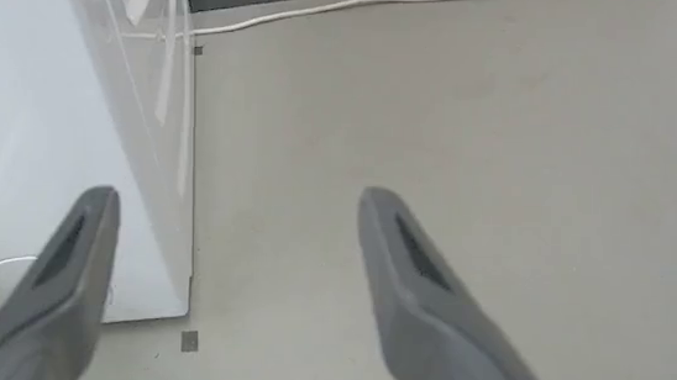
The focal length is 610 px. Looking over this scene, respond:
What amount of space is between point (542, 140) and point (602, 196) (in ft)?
0.313

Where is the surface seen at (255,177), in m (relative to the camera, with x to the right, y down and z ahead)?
(-0.097, -0.018, 0.718)

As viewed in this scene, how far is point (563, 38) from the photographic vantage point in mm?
877

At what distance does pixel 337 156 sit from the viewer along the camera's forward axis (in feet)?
2.428

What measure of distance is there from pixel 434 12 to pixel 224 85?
322 mm

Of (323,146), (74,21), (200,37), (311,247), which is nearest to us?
(74,21)

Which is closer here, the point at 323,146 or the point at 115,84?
the point at 115,84

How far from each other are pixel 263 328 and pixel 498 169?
1.065 feet

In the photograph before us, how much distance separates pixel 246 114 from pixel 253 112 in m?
0.010

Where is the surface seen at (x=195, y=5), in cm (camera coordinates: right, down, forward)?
(-21.7, -28.6, 92.7)

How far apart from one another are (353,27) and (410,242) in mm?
829

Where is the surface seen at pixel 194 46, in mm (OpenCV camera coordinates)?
(-210, -215, 886)

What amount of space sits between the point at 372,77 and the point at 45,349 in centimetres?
77.6

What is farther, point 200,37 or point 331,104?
point 200,37

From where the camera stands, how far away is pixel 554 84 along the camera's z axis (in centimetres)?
81.9

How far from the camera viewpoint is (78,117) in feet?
1.201

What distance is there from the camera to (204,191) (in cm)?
70.3

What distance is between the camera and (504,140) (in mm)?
756

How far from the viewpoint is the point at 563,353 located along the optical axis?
580 mm

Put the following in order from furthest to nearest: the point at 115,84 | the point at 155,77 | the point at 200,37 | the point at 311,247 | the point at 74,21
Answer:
the point at 200,37
the point at 311,247
the point at 155,77
the point at 115,84
the point at 74,21

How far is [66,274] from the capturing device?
9.1 centimetres

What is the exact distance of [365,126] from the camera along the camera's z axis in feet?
2.526

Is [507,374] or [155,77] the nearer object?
[507,374]
